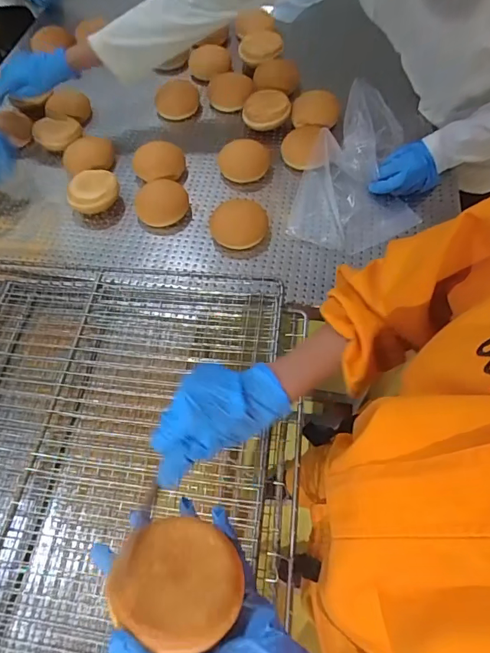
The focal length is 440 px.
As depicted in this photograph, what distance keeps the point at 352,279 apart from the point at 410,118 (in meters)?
0.583

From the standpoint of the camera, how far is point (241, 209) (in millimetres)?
765

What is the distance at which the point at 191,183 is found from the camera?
834mm

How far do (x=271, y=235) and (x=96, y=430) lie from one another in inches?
16.51

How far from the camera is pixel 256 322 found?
630mm

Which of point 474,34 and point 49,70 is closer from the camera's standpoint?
point 474,34

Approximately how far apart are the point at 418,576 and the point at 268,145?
2.618 feet

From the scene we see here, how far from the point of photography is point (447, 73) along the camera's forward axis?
777 millimetres

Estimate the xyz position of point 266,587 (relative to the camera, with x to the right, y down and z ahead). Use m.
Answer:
(0.023, 0.287, 0.488)

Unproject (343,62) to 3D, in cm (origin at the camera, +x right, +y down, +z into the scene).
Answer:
(24.4, -65.8, 108.9)

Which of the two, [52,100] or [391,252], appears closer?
[391,252]

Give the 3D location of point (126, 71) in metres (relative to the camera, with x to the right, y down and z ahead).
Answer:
(-0.243, -0.522, 0.875)

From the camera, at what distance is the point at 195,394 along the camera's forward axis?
385 mm

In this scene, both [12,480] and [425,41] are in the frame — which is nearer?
[12,480]

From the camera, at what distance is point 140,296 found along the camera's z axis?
2.269ft

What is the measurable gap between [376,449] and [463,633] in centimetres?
9.6

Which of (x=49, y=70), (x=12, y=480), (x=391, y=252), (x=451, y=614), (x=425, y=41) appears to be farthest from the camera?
(x=49, y=70)

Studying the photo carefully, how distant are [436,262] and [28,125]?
35.62 inches

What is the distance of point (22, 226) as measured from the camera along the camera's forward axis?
0.799 metres

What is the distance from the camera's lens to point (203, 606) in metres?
0.308

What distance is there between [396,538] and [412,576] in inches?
0.81

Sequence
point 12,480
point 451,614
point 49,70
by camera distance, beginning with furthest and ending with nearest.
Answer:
point 49,70 > point 12,480 > point 451,614

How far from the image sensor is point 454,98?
2.619 ft
